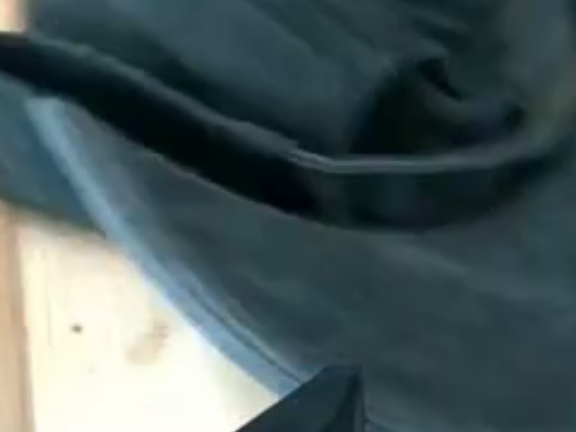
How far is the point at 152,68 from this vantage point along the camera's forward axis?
0.22 meters

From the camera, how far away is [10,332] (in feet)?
0.74

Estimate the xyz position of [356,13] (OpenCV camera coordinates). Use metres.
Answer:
(0.019, -0.055, 0.217)

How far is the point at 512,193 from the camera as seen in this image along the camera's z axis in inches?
7.42

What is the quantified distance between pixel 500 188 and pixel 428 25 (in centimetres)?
5.5

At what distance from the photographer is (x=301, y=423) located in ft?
0.28

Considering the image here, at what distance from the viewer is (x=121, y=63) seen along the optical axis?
0.700 ft

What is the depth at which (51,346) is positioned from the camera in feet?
0.73

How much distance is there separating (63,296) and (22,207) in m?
0.03

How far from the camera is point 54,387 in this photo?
21.7 centimetres

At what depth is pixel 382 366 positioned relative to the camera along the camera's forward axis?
16.2cm

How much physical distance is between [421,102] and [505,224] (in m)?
0.04

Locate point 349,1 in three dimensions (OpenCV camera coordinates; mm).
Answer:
(18, -59, 219)

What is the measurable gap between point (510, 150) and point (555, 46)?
3.1 cm

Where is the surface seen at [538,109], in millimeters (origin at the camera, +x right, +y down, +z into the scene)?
(64, -28, 194)

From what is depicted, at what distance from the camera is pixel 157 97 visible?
0.679 feet

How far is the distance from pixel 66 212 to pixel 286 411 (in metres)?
0.15

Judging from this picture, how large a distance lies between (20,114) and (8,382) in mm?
70
